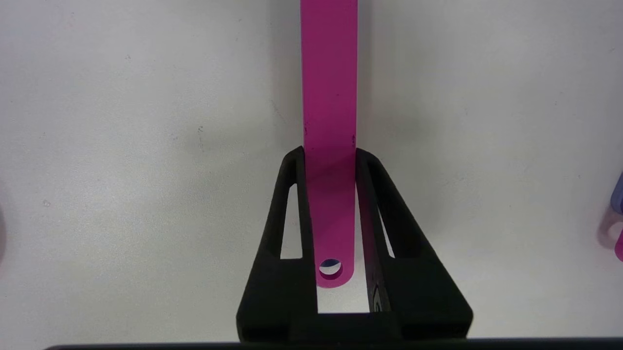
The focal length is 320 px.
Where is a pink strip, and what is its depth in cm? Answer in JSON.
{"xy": [327, 15], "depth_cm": 10.0}
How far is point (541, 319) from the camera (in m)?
0.150
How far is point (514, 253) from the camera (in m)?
0.142
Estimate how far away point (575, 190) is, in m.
0.136
